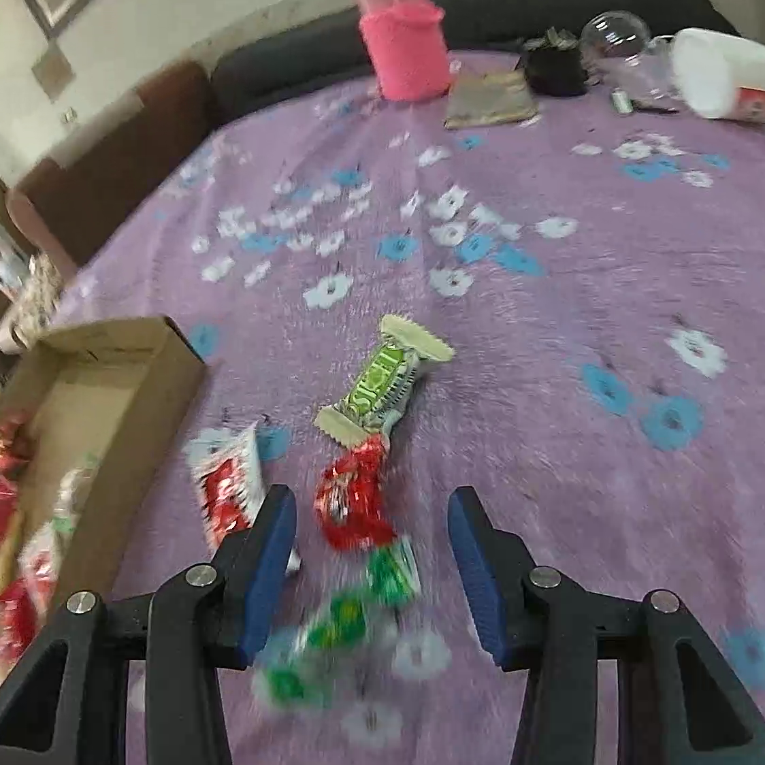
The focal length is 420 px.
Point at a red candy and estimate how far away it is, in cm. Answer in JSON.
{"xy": [352, 502], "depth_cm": 13.3}
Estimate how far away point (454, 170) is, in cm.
24.6
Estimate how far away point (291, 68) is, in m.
1.097
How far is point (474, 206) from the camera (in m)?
0.214
